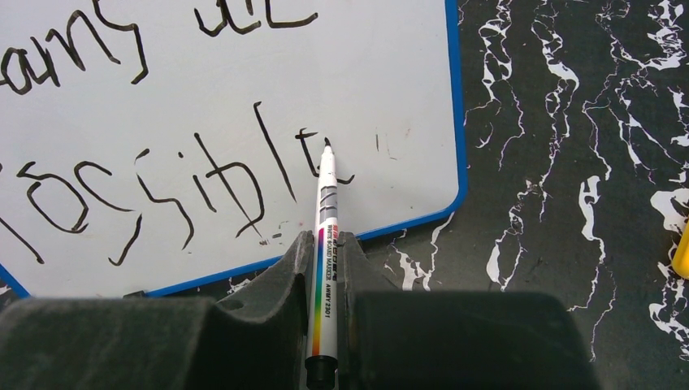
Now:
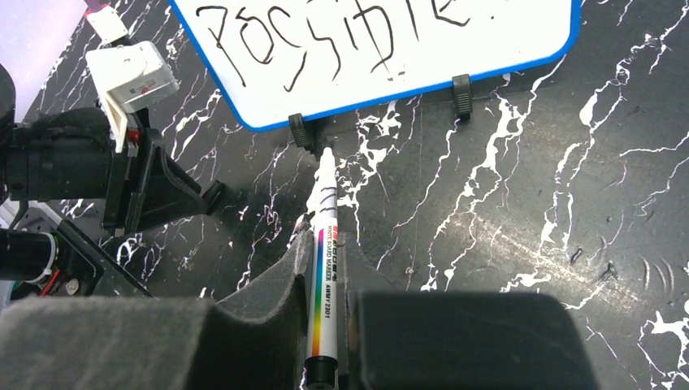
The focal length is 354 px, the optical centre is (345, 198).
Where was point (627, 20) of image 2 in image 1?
[506, 166]
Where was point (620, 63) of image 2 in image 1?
[511, 210]
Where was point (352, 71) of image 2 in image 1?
[210, 237]
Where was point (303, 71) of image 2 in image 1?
[138, 239]
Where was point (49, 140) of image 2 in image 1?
moved
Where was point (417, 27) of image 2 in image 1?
[292, 185]
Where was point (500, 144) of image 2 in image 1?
hidden
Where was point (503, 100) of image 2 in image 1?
[403, 254]
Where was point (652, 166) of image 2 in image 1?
hidden
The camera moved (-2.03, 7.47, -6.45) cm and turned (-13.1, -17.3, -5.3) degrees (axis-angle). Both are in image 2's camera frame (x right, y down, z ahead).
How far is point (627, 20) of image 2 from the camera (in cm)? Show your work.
Same point in image 1: (506, 166)
Lens distortion: small
Corrected for the turn = (506, 166) rotated by (13.1, 17.3, 5.3) degrees = (682, 89)
Disparity in y = 89 − 20 = 69 px
Pixels from centre = 89 − 198 = -109 px
Depth = (focal length × move down − pixels from centre × move ahead) ÷ disparity = (354 × 7.47 − (-109) × (-6.45)) ÷ 69 = (2644.38 − 703.05) ÷ 69 = 1941.33 ÷ 69 = 28.1 cm
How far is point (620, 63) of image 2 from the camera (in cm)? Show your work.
Same point in image 1: (511, 210)
Lens distortion: small
Corrected for the turn = (511, 210) rotated by (13.1, 17.3, 5.3) degrees = (675, 146)
Disparity in y = 146 − 63 = 83 px
Pixels from centre = 146 − 198 = -52 px
Depth = (focal length × move down − pixels from centre × move ahead) ÷ disparity = (354 × 7.47 − (-52) × (-6.45)) ÷ 83 = (2644.38 − 335.4) ÷ 83 = 2308.98 ÷ 83 = 27.8 cm
